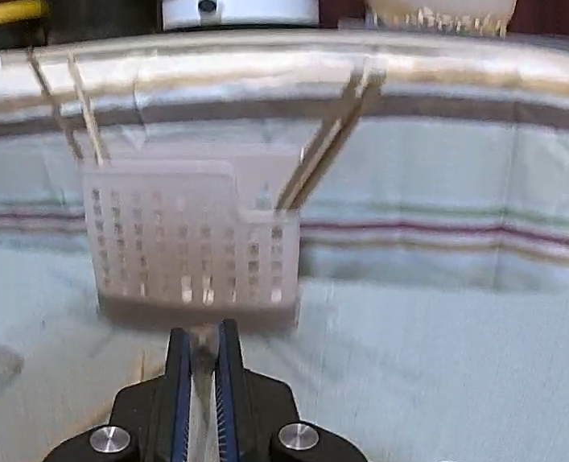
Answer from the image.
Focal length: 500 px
Input: Could you estimate how far the spot at pixel (361, 129) is from the camera?
Output: 0.539m
Input: Seen from the camera, which is farther off, the spot at pixel (261, 141) or the spot at pixel (360, 307)?
Output: the spot at pixel (261, 141)
Input: Determine whether the spot at pixel (404, 266) is positioned farther from the camera than the spot at pixel (125, 31). Reply YES or NO.
Output: NO
Input: i need the depth for the spot at pixel (158, 206)
Output: 0.382m
Input: How far off is the spot at pixel (162, 340) from whoever took this picture?
Output: 0.398m
Input: What's the 3D distance the spot at pixel (360, 307) to the spot at pixel (361, 129)?
Output: 0.200m
